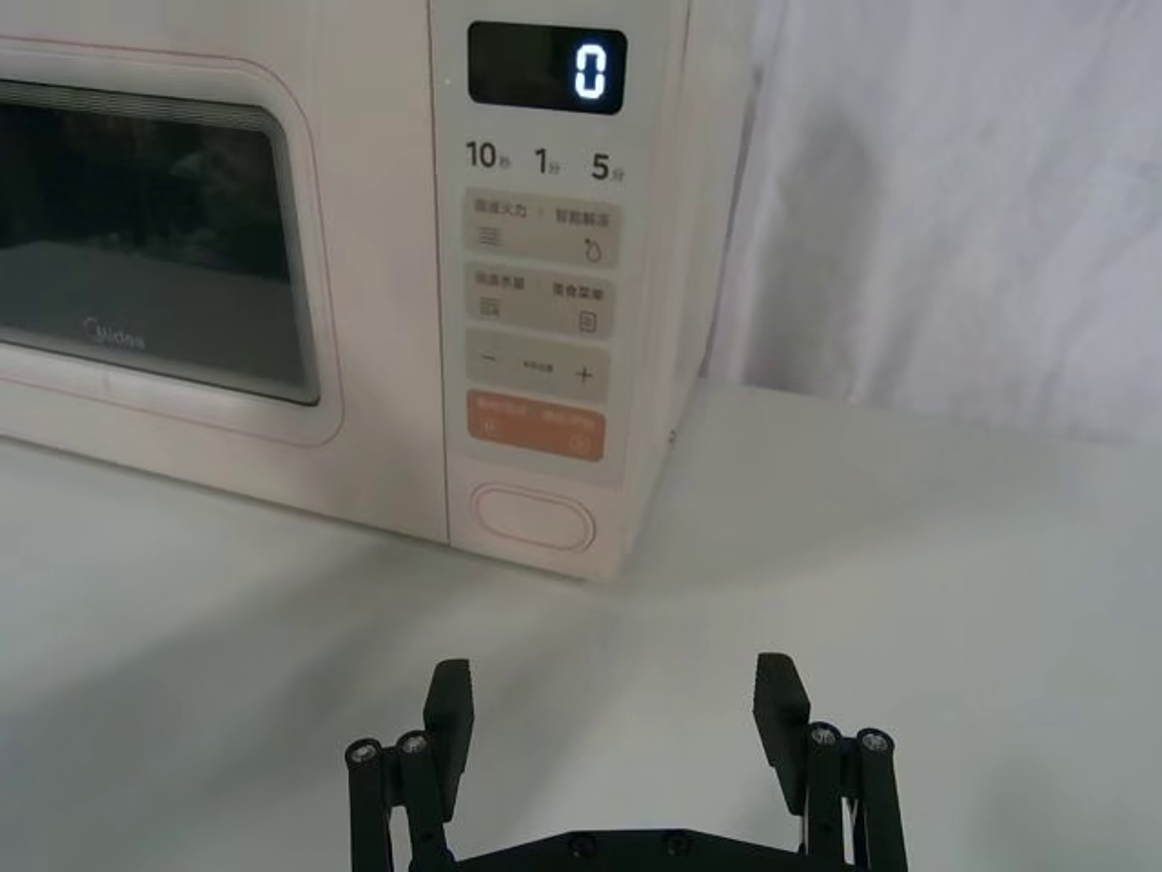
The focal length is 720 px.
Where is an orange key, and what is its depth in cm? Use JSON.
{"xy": [536, 427], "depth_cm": 29.2}
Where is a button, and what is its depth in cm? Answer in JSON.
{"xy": [531, 515], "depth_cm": 31.5}
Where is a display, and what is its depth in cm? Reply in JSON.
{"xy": [547, 68], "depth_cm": 22.6}
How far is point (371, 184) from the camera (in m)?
0.26
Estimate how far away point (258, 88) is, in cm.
25.6
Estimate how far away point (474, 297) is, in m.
0.27
